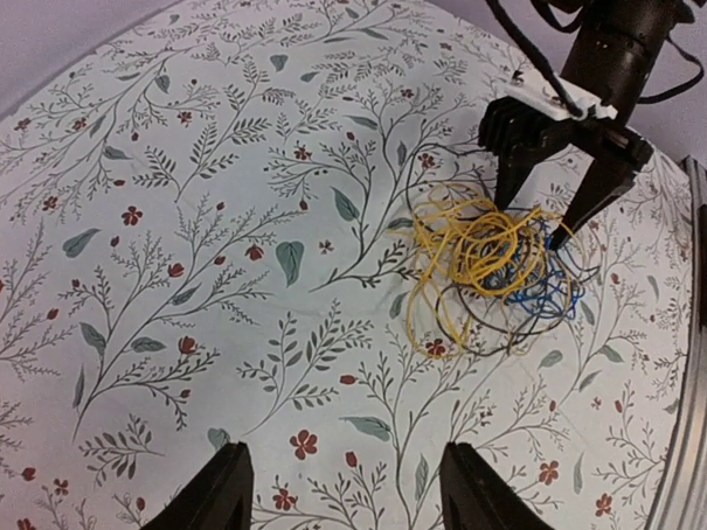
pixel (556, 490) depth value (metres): 0.223
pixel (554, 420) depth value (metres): 0.246
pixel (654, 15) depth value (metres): 0.167
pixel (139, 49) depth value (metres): 0.350
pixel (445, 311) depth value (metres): 0.271
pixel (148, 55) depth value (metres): 0.346
